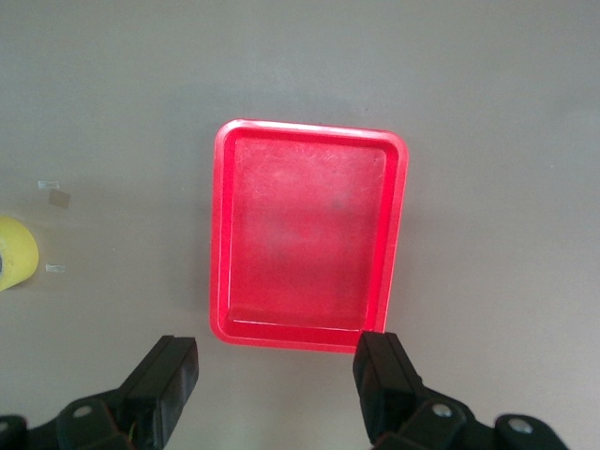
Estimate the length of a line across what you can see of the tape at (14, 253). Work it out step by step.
Real span ≈ 9.3 cm
Edge pixels: (19, 221), (19, 283)
Span in the image = 283 - 221 = 62 px
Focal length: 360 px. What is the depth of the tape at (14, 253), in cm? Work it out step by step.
Depth = focal length * real span / span in the image = 360 * 9.3 / 62 = 54.0 cm
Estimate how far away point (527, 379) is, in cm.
59.0
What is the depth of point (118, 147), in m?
0.524
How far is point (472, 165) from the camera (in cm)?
52.2
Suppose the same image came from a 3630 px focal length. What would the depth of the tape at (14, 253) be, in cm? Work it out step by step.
Depth = focal length * real span / span in the image = 3630 * 9.3 / 62 = 544.5 cm
